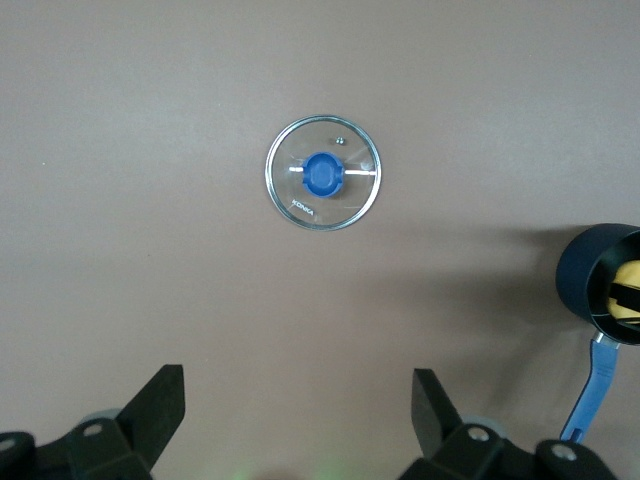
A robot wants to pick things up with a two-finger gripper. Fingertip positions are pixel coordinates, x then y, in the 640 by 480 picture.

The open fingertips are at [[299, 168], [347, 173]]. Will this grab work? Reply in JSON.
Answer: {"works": true}

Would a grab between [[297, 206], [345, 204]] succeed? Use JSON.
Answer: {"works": false, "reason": "slips"}

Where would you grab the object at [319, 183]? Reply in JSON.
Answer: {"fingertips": [[296, 165], [348, 183]]}

